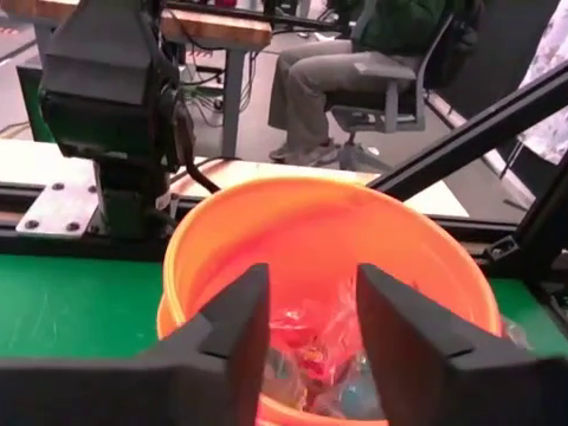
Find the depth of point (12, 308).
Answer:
10.1in.
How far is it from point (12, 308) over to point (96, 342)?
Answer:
2.6in.
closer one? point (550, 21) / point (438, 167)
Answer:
Point (438, 167).
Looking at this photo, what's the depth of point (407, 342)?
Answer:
2.9in.
